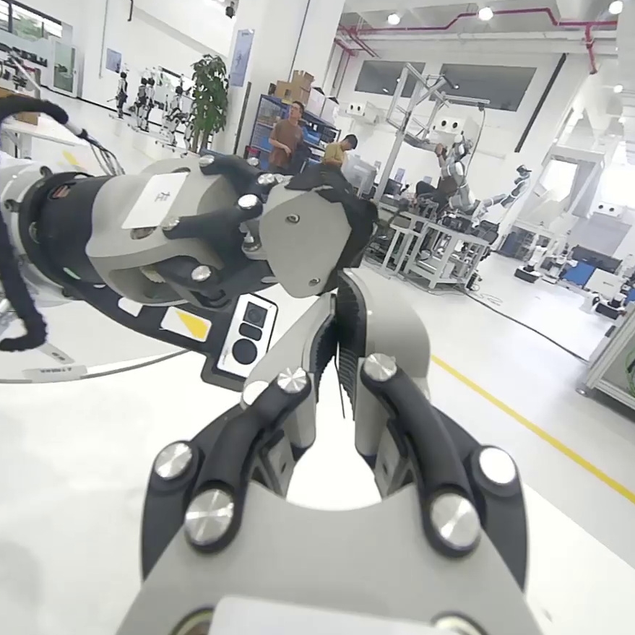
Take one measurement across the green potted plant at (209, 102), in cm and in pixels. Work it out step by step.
Actual size ≈ 54.6 cm
Edge pixels: (192, 102), (227, 104)
Size in the image = √((227 − 192)² + (104 − 102)²) = 35 px
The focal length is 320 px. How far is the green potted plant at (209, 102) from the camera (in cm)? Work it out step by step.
Distance from the camera = focal length × actual size ÷ size in the image = 320 × 54.6 ÷ 35 = 499.2 cm
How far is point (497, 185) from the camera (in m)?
5.828
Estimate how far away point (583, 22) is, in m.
4.614
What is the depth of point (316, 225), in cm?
13.1
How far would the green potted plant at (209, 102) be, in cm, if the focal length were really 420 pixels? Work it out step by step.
Distance from the camera = focal length × actual size ÷ size in the image = 420 × 54.6 ÷ 35 = 655.2 cm
